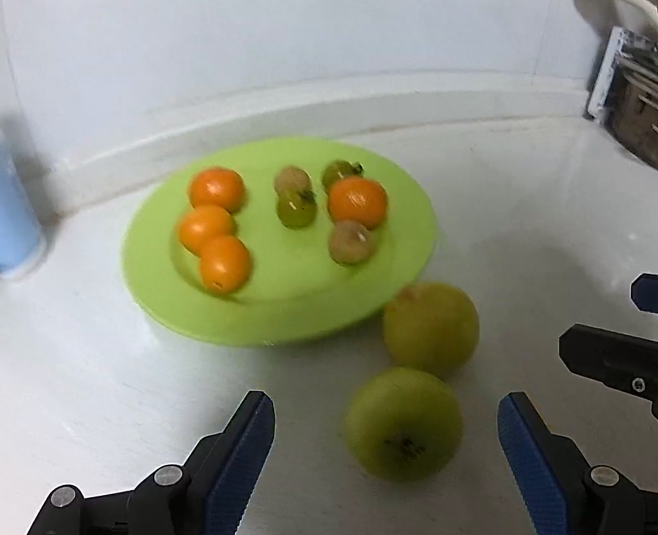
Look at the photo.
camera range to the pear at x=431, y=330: 17.5 centimetres
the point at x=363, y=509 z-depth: 15.3 centimetres
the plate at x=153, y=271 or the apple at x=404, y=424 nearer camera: the apple
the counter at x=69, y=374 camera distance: 20.4 centimetres
